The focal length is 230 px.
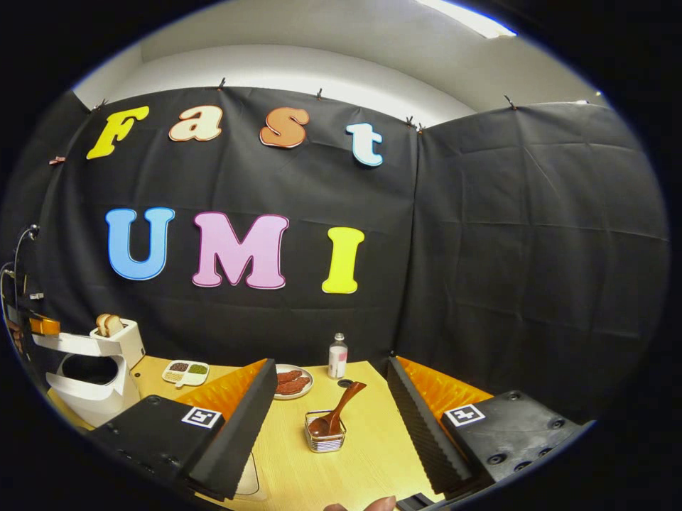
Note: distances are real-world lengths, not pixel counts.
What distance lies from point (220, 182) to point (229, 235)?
0.233m

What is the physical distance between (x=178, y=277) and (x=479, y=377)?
1.250 m

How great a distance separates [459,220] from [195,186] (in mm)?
1114

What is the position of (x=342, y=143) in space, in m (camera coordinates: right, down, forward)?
(0.014, -0.611, 0.964)

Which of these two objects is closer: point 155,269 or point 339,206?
point 155,269

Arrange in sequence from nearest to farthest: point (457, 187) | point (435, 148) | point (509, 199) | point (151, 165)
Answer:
point (151, 165), point (509, 199), point (457, 187), point (435, 148)

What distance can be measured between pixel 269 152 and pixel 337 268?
617 mm

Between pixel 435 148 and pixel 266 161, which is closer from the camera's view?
pixel 266 161

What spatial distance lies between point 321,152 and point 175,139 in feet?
2.147

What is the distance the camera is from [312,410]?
47.5 centimetres

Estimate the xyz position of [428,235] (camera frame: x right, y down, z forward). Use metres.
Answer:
(0.429, -0.110, 1.051)

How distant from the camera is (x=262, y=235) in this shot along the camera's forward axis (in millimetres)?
802

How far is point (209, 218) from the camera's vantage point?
0.715 metres

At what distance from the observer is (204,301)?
0.718 m

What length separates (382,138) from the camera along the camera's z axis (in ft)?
3.557

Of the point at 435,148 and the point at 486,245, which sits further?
the point at 435,148

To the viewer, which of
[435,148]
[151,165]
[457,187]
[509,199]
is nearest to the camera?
[151,165]

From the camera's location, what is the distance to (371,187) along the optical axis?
3.369ft

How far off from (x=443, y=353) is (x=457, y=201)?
2.592ft

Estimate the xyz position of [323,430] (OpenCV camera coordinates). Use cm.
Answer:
(-3.1, 41.1, 33.4)

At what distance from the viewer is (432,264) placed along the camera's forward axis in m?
1.002

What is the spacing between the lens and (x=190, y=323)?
69.3 cm

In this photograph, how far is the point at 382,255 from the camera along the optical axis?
1.032 metres
